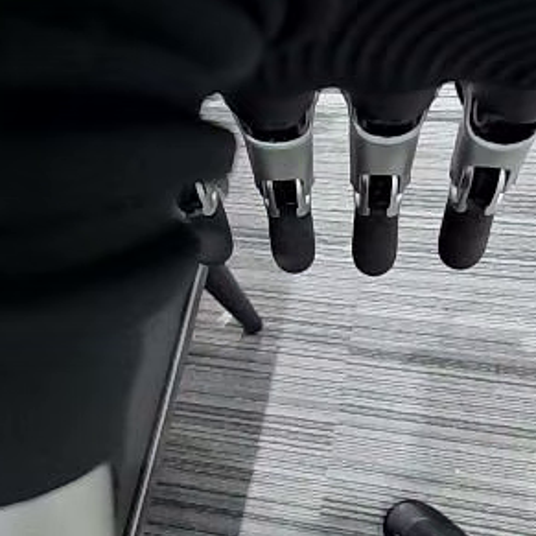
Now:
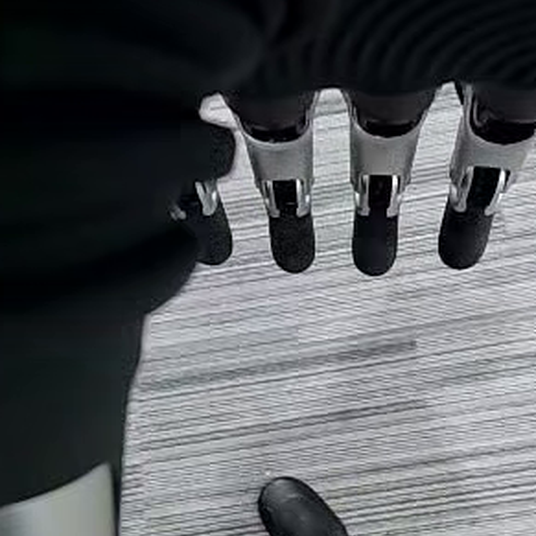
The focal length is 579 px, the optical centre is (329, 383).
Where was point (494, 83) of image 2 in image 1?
on the gripper
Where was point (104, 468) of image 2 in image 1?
on the gripper
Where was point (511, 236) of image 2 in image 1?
out of view
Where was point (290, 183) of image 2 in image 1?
on the gripper
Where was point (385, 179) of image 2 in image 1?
on the gripper
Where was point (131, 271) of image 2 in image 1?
on the gripper
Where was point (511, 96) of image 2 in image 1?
on the gripper
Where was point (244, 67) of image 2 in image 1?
on the gripper
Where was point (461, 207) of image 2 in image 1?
on the gripper
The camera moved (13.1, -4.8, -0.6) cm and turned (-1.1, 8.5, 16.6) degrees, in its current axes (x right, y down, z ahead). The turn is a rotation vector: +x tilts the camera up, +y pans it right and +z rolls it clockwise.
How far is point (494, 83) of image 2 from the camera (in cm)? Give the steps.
Match in image 1: it moves with the camera, so can't triangulate
Depth by eye ≈ 9.3 cm
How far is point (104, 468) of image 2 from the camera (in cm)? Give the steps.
Match in image 1: it moves with the camera, so can't triangulate
Depth by eye ≈ 7.3 cm
